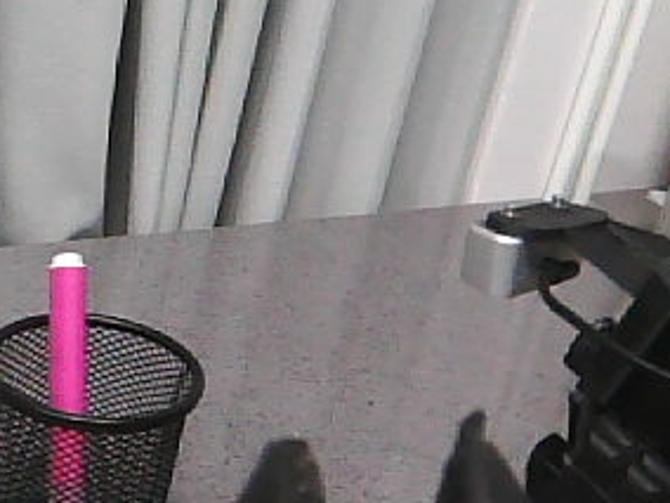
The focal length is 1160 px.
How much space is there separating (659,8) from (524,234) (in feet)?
2.799

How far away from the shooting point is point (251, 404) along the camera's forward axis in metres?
0.666

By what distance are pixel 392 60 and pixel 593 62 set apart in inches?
10.53

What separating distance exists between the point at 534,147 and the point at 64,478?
2.542ft

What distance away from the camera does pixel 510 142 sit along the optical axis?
3.643 ft

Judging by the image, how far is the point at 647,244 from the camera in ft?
1.342

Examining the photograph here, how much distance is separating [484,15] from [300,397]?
0.466 m

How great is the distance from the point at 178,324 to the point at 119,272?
7.0 cm

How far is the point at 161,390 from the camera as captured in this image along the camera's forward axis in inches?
19.46

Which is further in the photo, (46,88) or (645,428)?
(46,88)

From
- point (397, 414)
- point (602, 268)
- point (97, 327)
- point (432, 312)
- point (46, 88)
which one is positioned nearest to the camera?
point (602, 268)

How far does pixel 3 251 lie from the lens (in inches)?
30.03

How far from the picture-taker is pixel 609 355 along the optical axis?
1.371 ft

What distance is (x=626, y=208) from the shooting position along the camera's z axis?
1.213 m

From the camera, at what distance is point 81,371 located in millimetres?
485

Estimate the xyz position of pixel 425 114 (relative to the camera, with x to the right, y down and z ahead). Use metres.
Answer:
(0.081, -0.123, 1.032)

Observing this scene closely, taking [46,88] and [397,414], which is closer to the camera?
[397,414]

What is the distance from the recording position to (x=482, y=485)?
10.2 centimetres

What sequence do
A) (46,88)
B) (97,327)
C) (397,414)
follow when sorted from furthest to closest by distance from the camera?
(46,88)
(397,414)
(97,327)

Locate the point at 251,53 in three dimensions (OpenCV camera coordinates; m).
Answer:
(-0.064, -0.151, 0.882)

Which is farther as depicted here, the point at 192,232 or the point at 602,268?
the point at 192,232

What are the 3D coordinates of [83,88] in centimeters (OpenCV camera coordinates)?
(-17.3, -11.2, 80.5)

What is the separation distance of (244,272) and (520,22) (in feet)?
1.276
